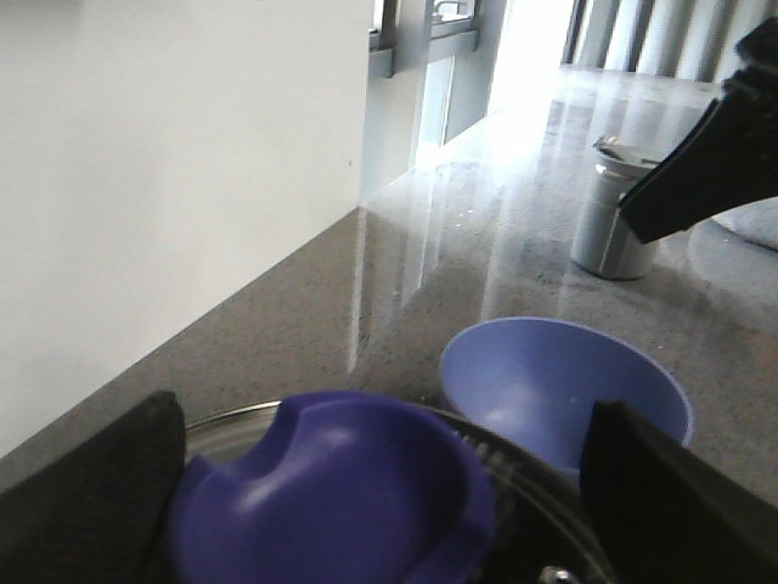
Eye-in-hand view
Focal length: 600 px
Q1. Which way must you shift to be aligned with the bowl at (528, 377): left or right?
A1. right

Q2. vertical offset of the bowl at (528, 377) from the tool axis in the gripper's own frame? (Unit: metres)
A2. 0.151 metres down

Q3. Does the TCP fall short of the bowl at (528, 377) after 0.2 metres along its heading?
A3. yes

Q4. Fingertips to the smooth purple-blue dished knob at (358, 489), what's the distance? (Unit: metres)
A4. about 0.016 metres

